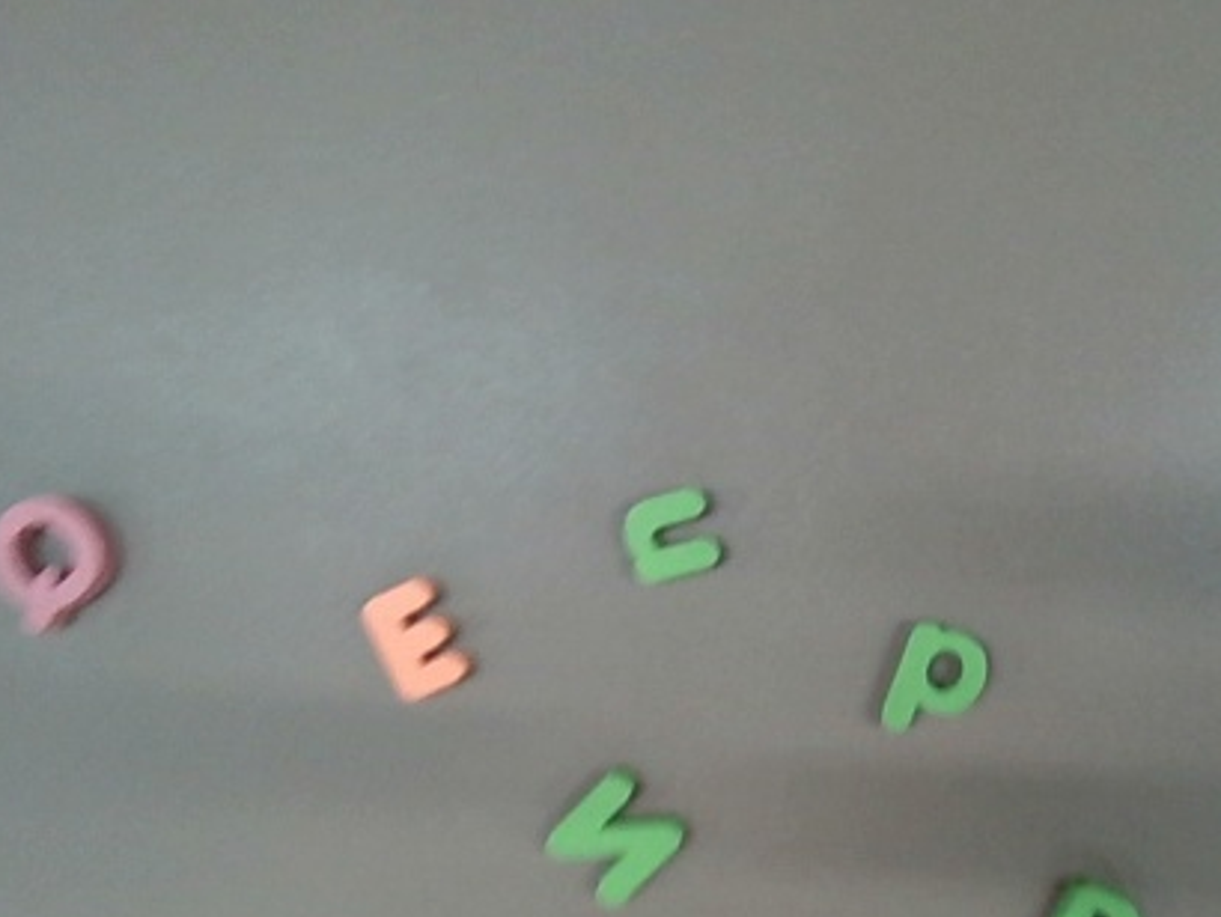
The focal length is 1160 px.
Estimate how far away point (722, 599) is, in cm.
33.5
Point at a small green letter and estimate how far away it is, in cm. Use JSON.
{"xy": [933, 644], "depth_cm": 33.1}
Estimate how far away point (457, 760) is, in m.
0.344
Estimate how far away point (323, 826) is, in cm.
34.8
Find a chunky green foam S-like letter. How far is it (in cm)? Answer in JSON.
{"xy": [597, 832], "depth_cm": 34.2}
